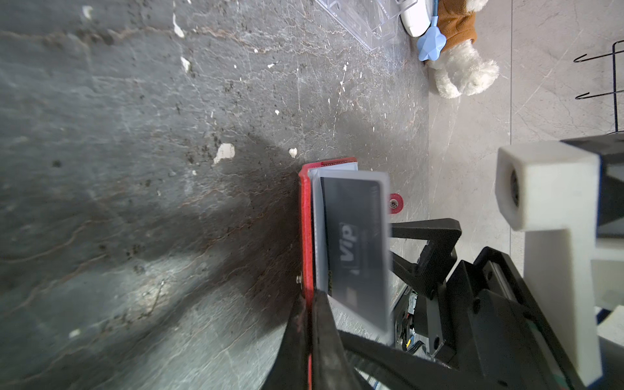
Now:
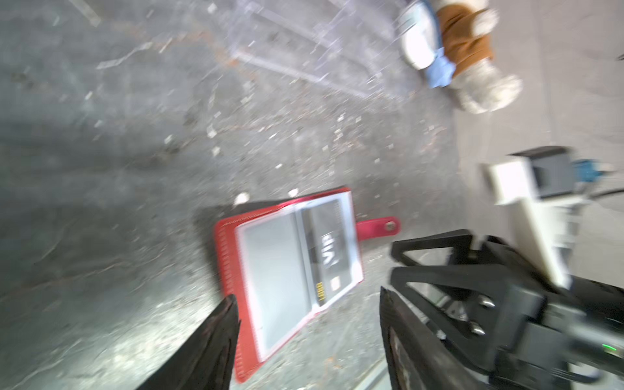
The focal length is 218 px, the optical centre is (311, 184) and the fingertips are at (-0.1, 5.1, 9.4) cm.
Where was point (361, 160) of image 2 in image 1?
[361, 125]
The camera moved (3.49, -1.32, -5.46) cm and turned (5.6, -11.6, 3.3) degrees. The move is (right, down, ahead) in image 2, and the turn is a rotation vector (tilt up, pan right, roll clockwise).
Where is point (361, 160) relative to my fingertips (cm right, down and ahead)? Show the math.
In image 1: (361, 125)
Lens distortion: small
Without the rotation = (361, 125) rotated by (-5.6, 11.6, -3.3) degrees = (406, 140)
Shift in x = 406 − 361 = 45 px
Pixels from centre = 406 − 311 = 95 px
Depth = (focal length × move right − pixels from centre × move ahead) / shift = (218 × 3.49 − 95 × (-5.46)) / 45 = (760.82 − (-518.7)) / 45 = 1279.52 / 45 = 28.4 cm
Right of the camera = (x − centre x) × depth / focal length = (361 − 311) × 28.4 / 218 = 6.5 cm
Down from the camera = (y − centre y) × depth / focal length = (160 − 184) × 28.4 / 218 = -3.1 cm
From the fingertips = (right, down, depth) − fingertips = (6.5, -3.1, 28.4) − (-0.1, 5.1, 9.4) = (6.6, -8.2, 19.0) cm
Is that point where the fingertips would close? no
